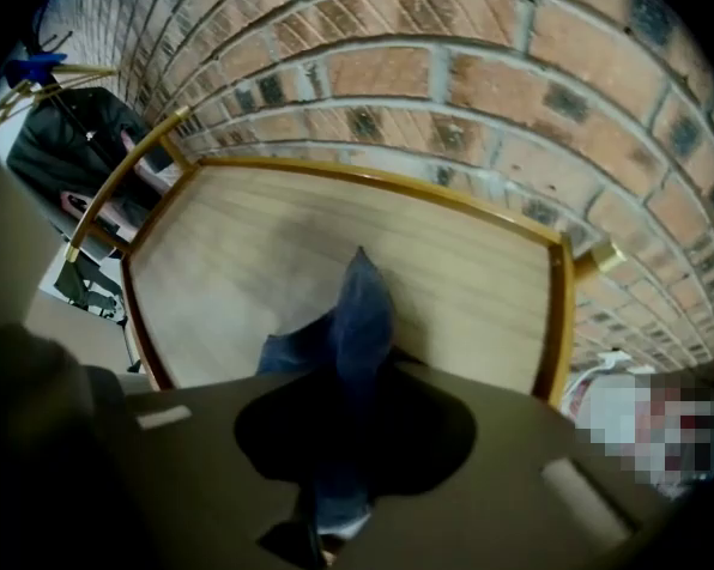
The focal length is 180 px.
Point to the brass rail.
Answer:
[557,320]

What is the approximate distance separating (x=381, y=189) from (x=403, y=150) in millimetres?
78

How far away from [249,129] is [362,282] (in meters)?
0.368

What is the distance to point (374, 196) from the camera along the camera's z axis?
160 millimetres

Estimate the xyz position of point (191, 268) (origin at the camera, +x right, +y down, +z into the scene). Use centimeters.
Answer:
(-19.6, -1.7, 17.0)

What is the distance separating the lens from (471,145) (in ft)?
0.452

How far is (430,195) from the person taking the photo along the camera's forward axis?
14.4 cm

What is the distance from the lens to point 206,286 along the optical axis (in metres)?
0.155

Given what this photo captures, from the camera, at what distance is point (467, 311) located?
0.110 m

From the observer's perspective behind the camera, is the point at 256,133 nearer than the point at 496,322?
No

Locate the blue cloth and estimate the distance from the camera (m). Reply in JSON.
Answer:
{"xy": [358, 315], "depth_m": 0.098}

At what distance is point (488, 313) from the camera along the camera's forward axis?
107mm

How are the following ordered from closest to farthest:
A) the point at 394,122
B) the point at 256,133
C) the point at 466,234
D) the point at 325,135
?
the point at 466,234 < the point at 394,122 < the point at 325,135 < the point at 256,133

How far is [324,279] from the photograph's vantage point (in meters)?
0.137

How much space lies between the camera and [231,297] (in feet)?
0.475

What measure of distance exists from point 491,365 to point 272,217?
0.745 feet

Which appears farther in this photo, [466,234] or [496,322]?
[466,234]

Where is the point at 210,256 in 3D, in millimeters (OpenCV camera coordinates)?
(-165, -30, 170)

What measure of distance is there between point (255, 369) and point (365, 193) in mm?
179
